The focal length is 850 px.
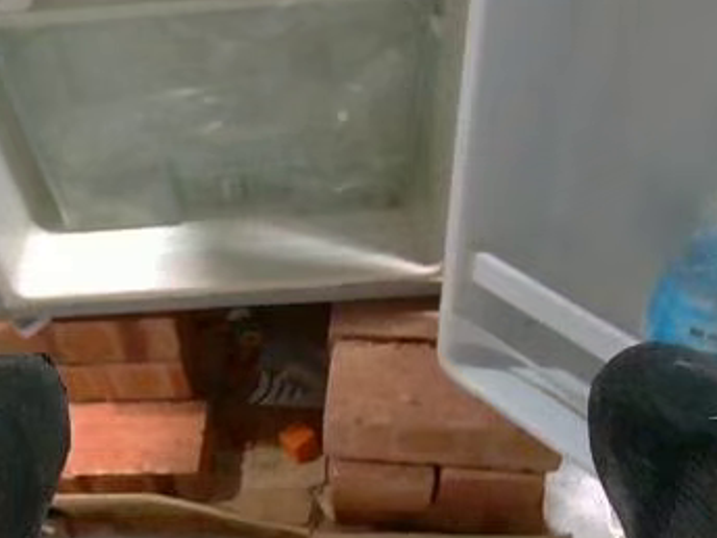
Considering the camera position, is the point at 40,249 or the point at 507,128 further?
the point at 40,249

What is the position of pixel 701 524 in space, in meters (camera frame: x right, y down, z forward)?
(0.031, 0.023, 0.079)

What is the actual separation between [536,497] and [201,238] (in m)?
0.381

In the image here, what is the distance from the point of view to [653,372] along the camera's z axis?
0.311 feet

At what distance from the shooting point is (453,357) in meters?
0.594

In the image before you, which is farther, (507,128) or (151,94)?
(151,94)

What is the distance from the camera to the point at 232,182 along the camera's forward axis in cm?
78.2

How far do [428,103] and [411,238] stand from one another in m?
0.119

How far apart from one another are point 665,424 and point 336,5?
614 millimetres

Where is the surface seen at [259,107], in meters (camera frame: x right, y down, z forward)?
(-0.085, -0.135, 0.726)

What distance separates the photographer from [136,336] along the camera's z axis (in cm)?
80.4

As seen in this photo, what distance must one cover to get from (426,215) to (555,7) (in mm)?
362

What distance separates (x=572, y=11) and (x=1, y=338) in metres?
0.617

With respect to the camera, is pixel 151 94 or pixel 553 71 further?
pixel 151 94

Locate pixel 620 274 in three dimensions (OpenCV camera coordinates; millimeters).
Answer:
(154, 4, 523)

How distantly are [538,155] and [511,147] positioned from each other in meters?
0.017

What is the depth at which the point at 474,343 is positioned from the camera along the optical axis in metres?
0.569

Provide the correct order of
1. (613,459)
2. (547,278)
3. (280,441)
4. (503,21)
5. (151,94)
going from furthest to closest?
(280,441), (151,94), (547,278), (503,21), (613,459)

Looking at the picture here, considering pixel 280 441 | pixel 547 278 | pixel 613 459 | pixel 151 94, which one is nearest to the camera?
pixel 613 459

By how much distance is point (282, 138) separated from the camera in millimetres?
752

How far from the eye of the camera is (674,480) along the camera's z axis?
3.30 inches

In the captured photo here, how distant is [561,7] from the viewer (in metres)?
0.422

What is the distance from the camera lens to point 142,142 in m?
0.743
